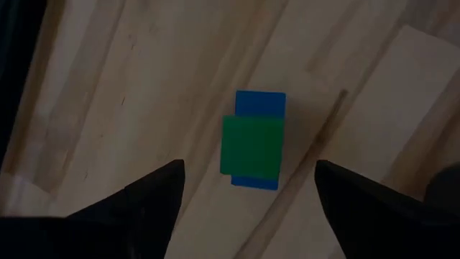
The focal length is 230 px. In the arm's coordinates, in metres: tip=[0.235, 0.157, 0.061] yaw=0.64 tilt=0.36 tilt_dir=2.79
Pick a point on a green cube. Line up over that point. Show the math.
Green cube: at (251, 150)
Spot straight below the gripper: (255, 168)
Gap right in the image ≈ -0.001 m
Gap up in the image ≈ 0.010 m
Image right, in the arm's axes = (cos(yaw), sin(yaw)) = (cos(0.64), sin(0.64)) = (0.802, 0.597)
Image up, in the arm's axes = (-sin(yaw), cos(yaw)) = (-0.597, 0.802)
Move = gap right * image right + gap up * image up = -0.001 * (0.802, 0.597) + 0.010 * (-0.597, 0.802) = (-0.007, 0.007) m
Goal = tip + move = (0.235, 0.157) + (-0.007, 0.007) = (0.228, 0.164) m
Distance to move = sqrt((-0.007)^2 + 0.007^2) = 0.010 m
Already lined up (within 0.02 m)? 0.010 < 0.02, so yes
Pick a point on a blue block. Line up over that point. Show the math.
Blue block: at (256, 103)
Spot straight below the gripper: (255, 168)
Gap right in the image ≈ -0.002 m
Gap up in the image ≈ 0.035 m
Image right, in the arm's axes = (cos(yaw), sin(yaw)) = (cos(0.64), sin(0.64)) = (0.802, 0.597)
Image up, in the arm's axes = (-sin(yaw), cos(yaw)) = (-0.597, 0.802)
Move = gap right * image right + gap up * image up = -0.002 * (0.802, 0.597) + 0.035 * (-0.597, 0.802) = (-0.022, 0.027) m
Goal = tip + move = (0.235, 0.157) + (-0.022, 0.027) = (0.213, 0.184) m
Distance to move = sqrt((-0.022)^2 + 0.027^2) = 0.035 m
Already lined up (within 0.02 m)? 0.035 >= 0.02, so no
